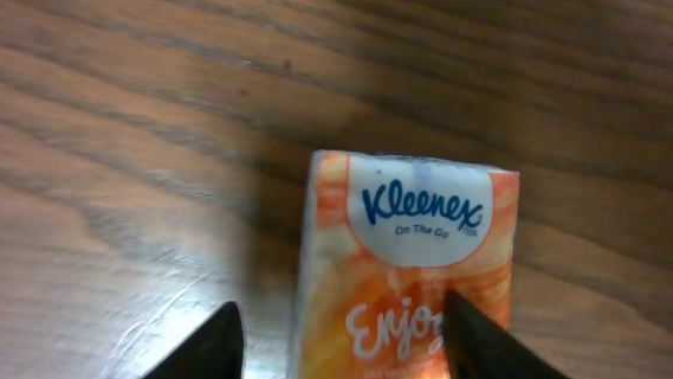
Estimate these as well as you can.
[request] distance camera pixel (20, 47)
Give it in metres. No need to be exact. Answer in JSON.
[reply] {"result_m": 0.11}
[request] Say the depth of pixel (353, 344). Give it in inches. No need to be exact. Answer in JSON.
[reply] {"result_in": 3}
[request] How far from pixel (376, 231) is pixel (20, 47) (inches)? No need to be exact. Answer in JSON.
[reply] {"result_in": 4}
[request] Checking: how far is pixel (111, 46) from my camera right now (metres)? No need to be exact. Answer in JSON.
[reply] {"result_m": 0.11}
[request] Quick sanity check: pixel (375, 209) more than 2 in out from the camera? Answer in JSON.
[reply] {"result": true}
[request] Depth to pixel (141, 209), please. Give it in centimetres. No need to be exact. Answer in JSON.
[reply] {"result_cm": 11}
